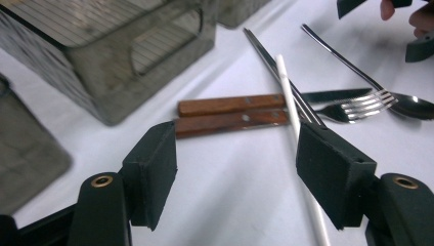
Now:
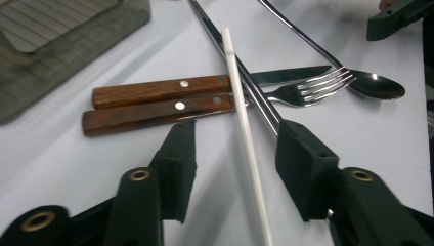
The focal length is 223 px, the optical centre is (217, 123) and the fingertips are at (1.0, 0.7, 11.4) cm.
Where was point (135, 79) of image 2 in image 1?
[206, 95]
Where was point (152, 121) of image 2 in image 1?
[224, 129]
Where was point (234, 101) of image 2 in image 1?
[289, 116]
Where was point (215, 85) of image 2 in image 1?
[272, 102]
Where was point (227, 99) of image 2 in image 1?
[283, 114]
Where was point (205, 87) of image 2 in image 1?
[264, 104]
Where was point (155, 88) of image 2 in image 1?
[225, 103]
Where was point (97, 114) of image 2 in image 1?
[183, 121]
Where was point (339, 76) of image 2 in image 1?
[380, 97]
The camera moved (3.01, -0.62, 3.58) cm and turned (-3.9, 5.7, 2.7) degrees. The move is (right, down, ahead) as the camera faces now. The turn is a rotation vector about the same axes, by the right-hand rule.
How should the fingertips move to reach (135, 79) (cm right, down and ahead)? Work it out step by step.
In image 1: (206, 95)
Lens distortion: small
With the camera's turn undone = (206, 95) rotated by (3.9, -5.7, -2.7) degrees = (182, 80)
Disparity in x = 182 - 135 = 47 px
Pixels from centre = 182 - 217 = -35 px
Depth = (focal length * move right - pixels from centre * move ahead) / disparity = (223 * 3.01 - (-35) * 3.58) / 47 = (671.23 - (-125.3)) / 47 = 796.53 / 47 = 16.9 cm
Right of the camera = (x - centre x) * depth / focal length = (135 - 217) * 16.9 / 223 = -6.2 cm
Down from the camera = (y - centre y) * depth / focal length = (79 - 123) * 16.9 / 223 = -3.3 cm
From the fingertips = (right, down, depth) - fingertips = (-6.2, -3.3, 16.9) - (1.0, 0.7, 11.4) = (-7.2, -4.0, 5.5) cm
If I closed now, would that point be between the fingertips? no
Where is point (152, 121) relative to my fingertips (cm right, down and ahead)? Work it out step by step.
In image 1: (224, 129)
Lens distortion: small
With the camera's turn undone = (224, 129) rotated by (3.9, -5.7, -2.7) degrees = (202, 114)
Disparity in x = 202 - 152 = 50 px
Pixels from centre = 202 - 217 = -15 px
Depth = (focal length * move right - pixels from centre * move ahead) / disparity = (223 * 3.01 - (-15) * 3.58) / 50 = (671.23 - (-53.7)) / 50 = 724.93 / 50 = 14.5 cm
Right of the camera = (x - centre x) * depth / focal length = (152 - 217) * 14.5 / 223 = -4.2 cm
Down from the camera = (y - centre y) * depth / focal length = (121 - 123) * 14.5 / 223 = -0.1 cm
From the fingertips = (right, down, depth) - fingertips = (-4.2, -0.1, 14.5) - (1.0, 0.7, 11.4) = (-5.2, -0.8, 3.1) cm
If I closed now, would that point be between the fingertips? no
